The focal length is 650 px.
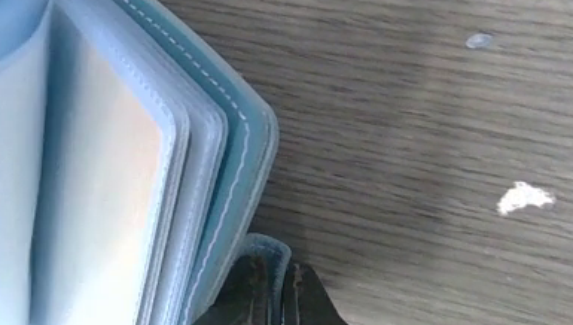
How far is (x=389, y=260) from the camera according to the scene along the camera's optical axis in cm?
14.1

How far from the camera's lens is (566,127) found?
119 millimetres

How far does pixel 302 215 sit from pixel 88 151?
0.050 m

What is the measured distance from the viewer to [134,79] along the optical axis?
0.342 feet

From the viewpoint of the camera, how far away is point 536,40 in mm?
115

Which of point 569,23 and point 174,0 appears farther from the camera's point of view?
point 174,0

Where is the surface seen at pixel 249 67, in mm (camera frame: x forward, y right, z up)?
(134, -8, 19)

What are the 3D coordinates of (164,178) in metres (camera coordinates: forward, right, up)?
(0.100, -0.019, -0.003)

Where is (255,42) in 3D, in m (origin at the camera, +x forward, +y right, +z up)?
(0.132, -0.006, 0.024)

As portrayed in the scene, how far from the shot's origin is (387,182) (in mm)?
134

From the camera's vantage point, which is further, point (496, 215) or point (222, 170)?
point (496, 215)

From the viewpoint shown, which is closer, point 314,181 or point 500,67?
point 500,67

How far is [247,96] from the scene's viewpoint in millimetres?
105

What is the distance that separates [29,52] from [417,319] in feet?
0.319

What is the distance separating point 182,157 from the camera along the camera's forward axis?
10.0 centimetres

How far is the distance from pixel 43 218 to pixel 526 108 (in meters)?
0.096

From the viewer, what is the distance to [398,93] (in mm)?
127

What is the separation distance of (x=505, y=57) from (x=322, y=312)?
0.186 ft

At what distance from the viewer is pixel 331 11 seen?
0.409 feet

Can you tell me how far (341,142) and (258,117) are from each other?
35 millimetres
